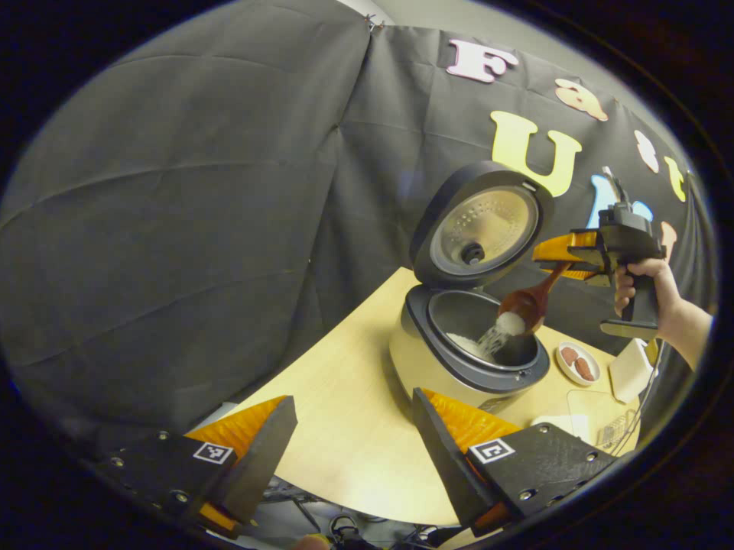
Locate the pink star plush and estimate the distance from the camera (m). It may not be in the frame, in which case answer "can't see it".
can't see it
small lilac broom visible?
no
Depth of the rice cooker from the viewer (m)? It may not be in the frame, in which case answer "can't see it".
0.287
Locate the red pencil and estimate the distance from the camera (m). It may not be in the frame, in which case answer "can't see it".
can't see it
